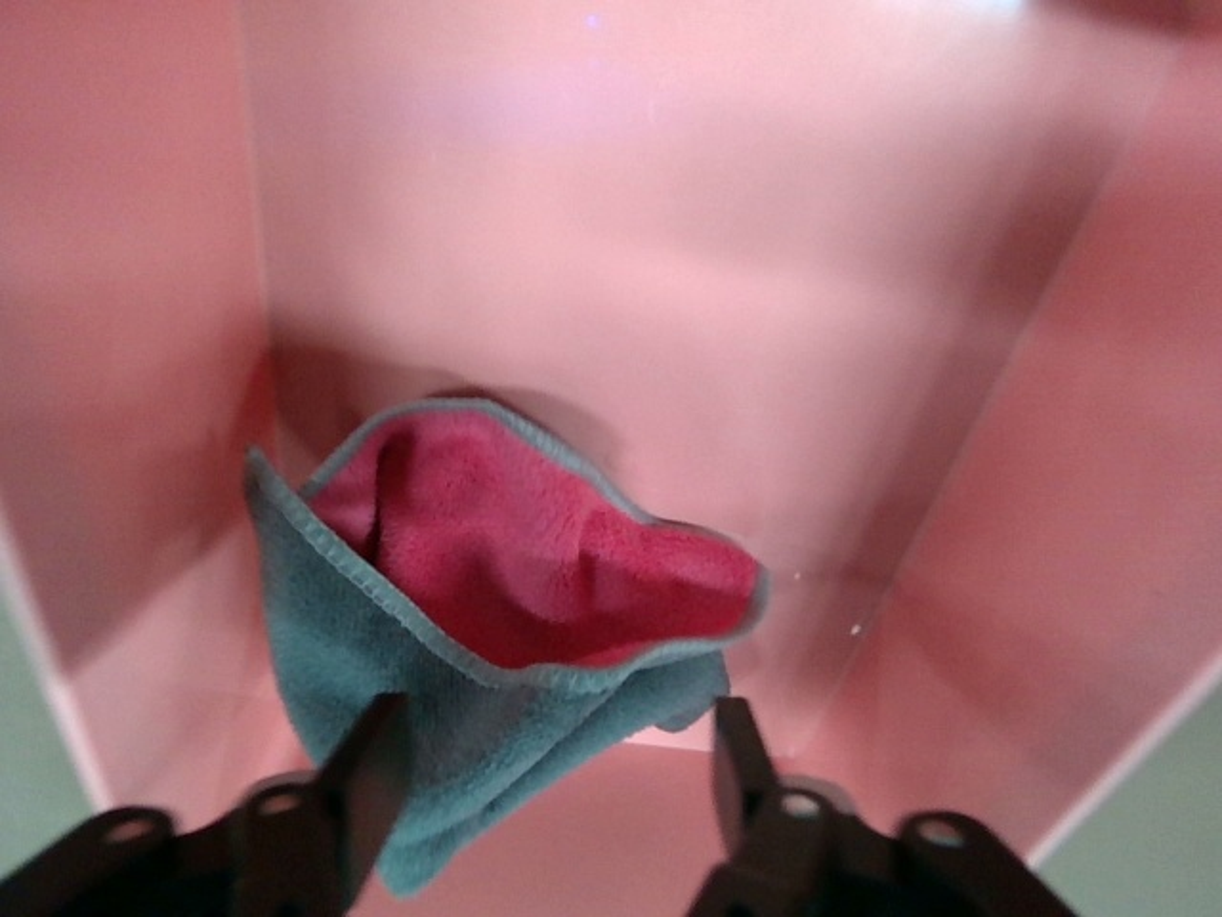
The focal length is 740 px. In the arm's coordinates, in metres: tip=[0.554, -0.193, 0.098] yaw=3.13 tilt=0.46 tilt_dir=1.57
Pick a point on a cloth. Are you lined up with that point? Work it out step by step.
Cloth: pixel (514, 554)
Where the gripper would land: (568, 684)
Error right in the image ≈ -0.019 m
Error up in the image ≈ -0.010 m, ignoring height (the point only appears above the landing spot because of the viewpoint)
Image right, in the arm's axes = (cos(yaw), sin(yaw)) = (cos(3.13), sin(3.13)) = (-1.000, 0.012)
Image up, in the arm's axes = (-sin(yaw), cos(yaw)) = (-0.012, -1.000)
Move = error right × image right + error up × image up = -0.019 × (-1.000, 0.012) + (-0.010) × (-0.012, -1.000) = (0.019, 0.010) m
Target = tip + move = (0.554, -0.193) + (0.019, 0.010) = (0.573, -0.183) m
Length of the move = √(0.019² + 0.010²) = 0.021 m
Lined up (within 0.02 m)? 0.021 ≥ 0.02, so no
